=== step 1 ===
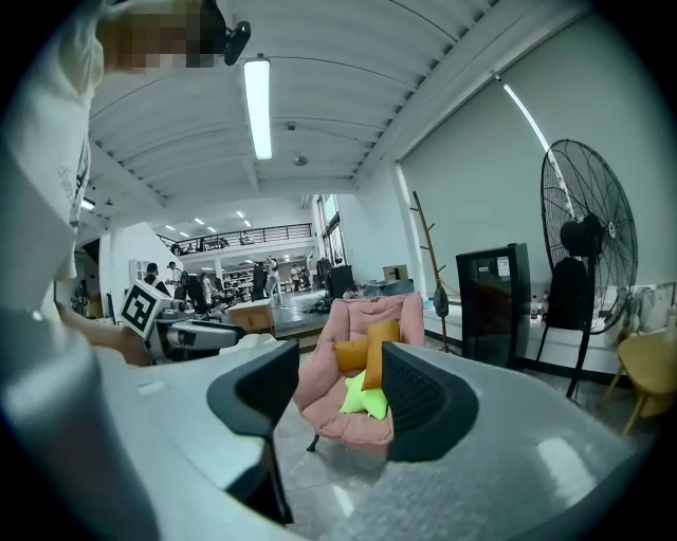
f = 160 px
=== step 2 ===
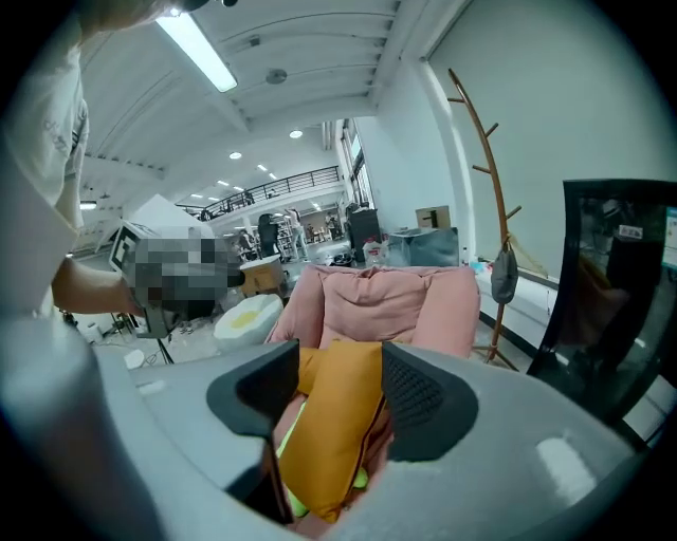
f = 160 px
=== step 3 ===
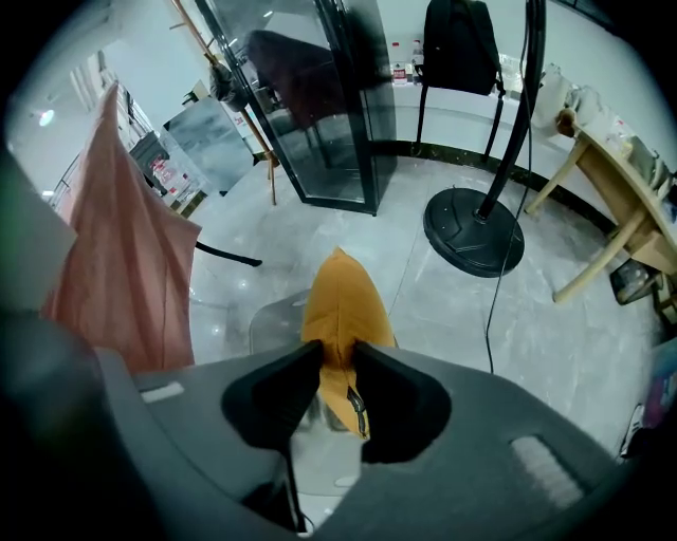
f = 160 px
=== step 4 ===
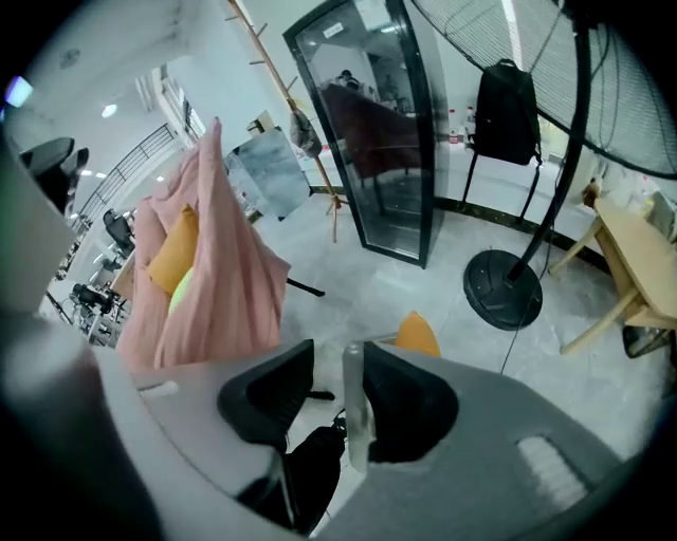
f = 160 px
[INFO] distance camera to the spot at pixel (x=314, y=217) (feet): 4.6
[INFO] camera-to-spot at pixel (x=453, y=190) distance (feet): 2.6
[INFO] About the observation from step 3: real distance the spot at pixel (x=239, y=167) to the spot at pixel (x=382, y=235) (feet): 5.0
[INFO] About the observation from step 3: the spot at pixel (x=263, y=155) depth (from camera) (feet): 4.1
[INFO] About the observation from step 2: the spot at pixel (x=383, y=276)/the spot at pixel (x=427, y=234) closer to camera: spot at pixel (x=383, y=276)
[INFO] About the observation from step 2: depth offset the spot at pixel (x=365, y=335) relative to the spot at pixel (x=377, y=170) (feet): -7.0
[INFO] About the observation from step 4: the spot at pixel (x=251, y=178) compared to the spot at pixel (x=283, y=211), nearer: spot at pixel (x=251, y=178)
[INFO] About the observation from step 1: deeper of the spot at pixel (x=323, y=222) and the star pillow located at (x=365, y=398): spot at pixel (x=323, y=222)
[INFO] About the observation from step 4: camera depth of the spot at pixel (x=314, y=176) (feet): 4.9
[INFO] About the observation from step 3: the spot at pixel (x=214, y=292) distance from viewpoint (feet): 2.2
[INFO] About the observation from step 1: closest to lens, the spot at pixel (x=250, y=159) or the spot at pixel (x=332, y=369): spot at pixel (x=332, y=369)
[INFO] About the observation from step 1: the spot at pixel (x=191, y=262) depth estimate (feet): 13.0
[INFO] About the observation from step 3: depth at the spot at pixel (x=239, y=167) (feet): 4.0
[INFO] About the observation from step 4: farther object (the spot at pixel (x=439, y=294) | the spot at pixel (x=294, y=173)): spot at pixel (x=294, y=173)
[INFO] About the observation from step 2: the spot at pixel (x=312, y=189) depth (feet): 16.4
